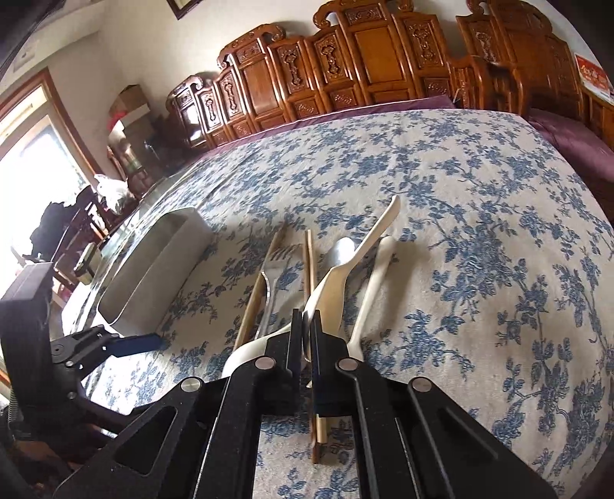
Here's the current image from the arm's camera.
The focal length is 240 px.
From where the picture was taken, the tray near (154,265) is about 0.249 m away.
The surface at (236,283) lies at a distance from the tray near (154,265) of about 0.112 m.
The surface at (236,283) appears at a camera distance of 0.251 m.
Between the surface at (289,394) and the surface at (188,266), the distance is 0.278 m.
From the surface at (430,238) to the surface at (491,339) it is 0.107 m.
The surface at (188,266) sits 0.298 m from the camera.
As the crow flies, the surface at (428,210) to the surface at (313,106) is 1.174 m.
